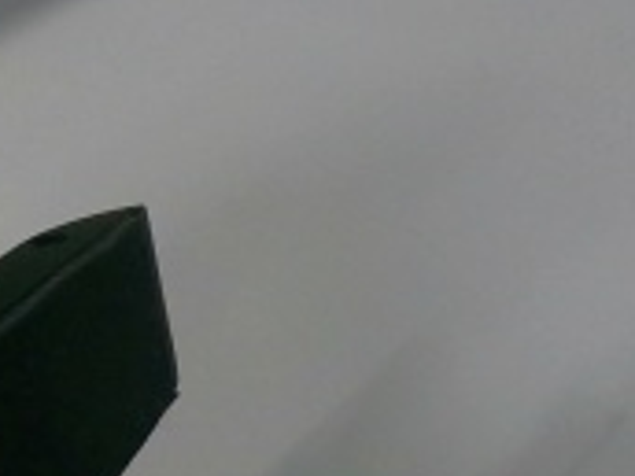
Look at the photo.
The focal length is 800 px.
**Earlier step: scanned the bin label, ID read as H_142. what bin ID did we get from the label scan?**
The bin ID from the scan was H_142.

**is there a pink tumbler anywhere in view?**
No, there's no pink tumbler in view.

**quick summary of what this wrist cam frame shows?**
A blurry, plain grey surface with soft shadows, and a dark angular piece, likely part of the gripper, poking in from one side.

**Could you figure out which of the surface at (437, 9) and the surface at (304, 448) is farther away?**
the surface at (437, 9)

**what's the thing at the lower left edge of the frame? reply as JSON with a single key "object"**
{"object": "dark gripper finger or jaw"}

